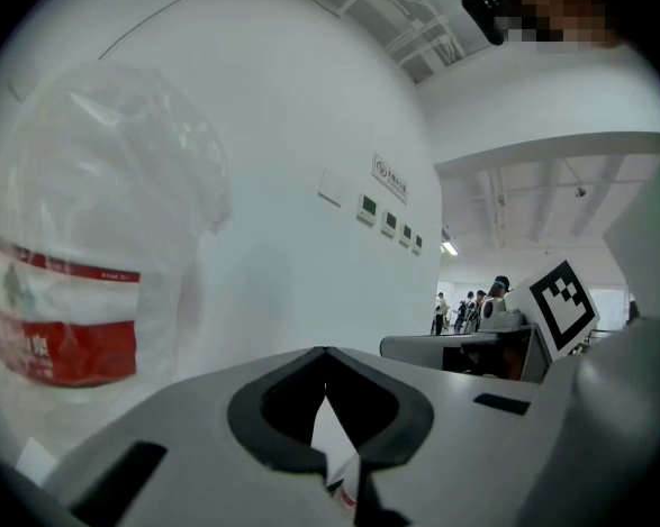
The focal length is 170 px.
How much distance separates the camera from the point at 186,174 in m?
0.10

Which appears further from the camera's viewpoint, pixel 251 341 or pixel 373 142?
pixel 373 142

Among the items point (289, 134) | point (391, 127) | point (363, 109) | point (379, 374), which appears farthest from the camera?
point (391, 127)

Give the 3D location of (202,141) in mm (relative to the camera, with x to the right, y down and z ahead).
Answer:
(-108, -107, 106)

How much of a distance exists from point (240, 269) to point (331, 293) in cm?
25.5

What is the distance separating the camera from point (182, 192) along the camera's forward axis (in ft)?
0.35

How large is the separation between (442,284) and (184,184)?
730.0 cm

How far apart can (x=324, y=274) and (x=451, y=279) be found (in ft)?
21.75

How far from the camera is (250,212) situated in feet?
1.12

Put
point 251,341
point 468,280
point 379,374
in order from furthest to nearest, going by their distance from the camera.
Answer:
point 468,280 > point 251,341 > point 379,374

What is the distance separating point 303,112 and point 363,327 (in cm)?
72.2

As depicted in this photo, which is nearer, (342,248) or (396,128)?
(342,248)

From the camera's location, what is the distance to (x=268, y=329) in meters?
0.37

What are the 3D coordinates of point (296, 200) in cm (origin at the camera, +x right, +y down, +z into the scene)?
(-8.4, -15.9, 40.8)

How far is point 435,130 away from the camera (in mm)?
1082

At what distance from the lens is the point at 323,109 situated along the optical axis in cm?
45.1

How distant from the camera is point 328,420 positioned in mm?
481

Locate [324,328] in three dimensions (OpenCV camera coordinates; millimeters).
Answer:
(-15, 187, 466)

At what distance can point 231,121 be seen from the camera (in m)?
0.29

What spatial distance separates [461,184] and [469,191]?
0.30m

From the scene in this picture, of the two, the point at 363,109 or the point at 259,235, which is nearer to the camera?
the point at 259,235

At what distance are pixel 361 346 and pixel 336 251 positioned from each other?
353 millimetres

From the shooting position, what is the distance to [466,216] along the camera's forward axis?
11.468 feet
